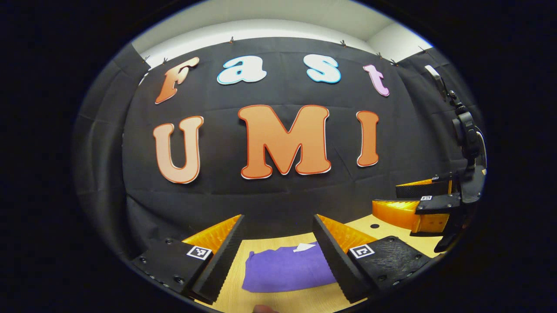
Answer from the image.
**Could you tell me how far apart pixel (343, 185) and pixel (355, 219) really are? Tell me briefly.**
I get 28.1 cm.

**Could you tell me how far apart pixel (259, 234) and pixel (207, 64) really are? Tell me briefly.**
I get 107.4 cm.

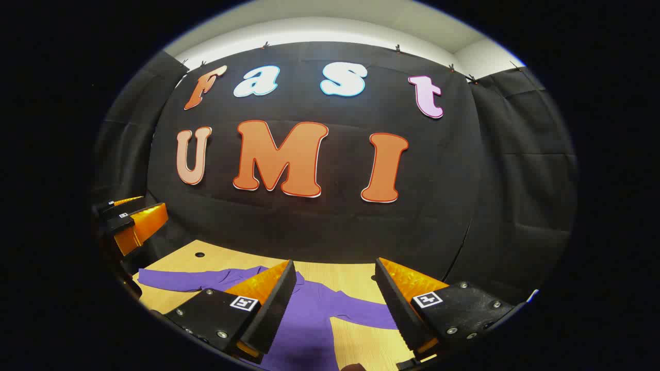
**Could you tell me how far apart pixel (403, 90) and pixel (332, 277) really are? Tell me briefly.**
I get 96.2 cm.

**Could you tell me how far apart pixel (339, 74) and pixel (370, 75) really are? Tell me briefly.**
I get 13.5 cm.

